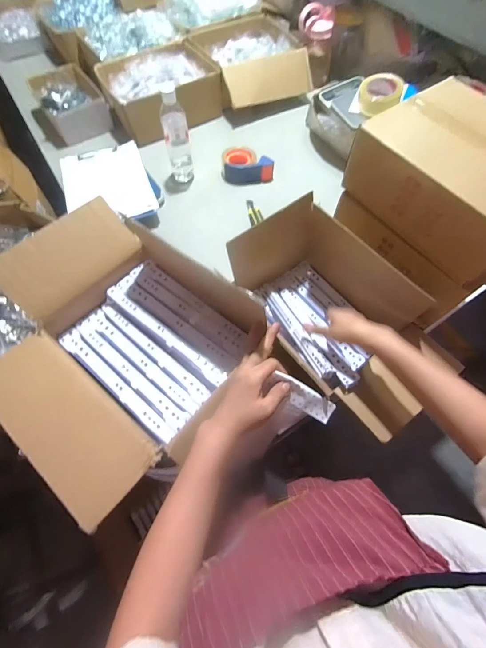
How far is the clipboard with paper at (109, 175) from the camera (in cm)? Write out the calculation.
Edges: (65, 198), (148, 178)
Actual size ~ 23.3 cm
Size in the image = sqrt((148 - 65)**2 + (198 - 178)**2) = 85 px
Focal length ~ 300 px
Depth = focal length * actual size / size in the image = 300 * 23.3 / 85 = 82.2 cm
